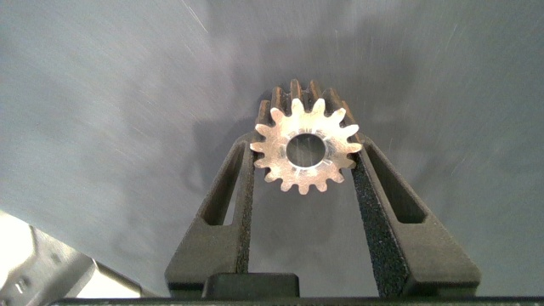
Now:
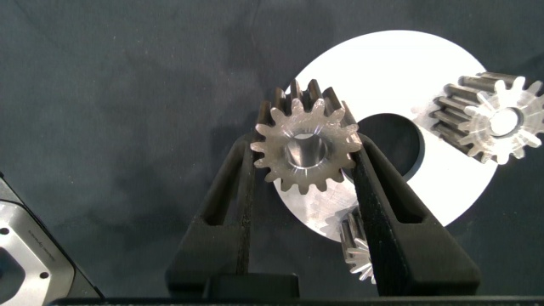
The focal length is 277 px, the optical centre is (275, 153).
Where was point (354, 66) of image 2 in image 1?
out of view
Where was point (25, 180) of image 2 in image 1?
out of view
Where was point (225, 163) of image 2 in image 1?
on the gripper
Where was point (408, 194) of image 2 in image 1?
on the gripper
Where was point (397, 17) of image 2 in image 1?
out of view
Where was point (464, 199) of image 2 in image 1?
out of view
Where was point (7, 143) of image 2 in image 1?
out of view
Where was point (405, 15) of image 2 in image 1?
out of view
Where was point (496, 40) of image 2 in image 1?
out of view
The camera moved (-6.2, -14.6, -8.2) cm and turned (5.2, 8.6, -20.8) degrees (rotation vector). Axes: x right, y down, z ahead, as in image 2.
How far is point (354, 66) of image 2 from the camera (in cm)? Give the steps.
In image 1: out of view, so can't triangulate
Depth by eye ≈ 14.7 cm
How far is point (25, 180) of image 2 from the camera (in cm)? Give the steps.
In image 1: out of view, so can't triangulate
Depth by eye ≈ 20.3 cm
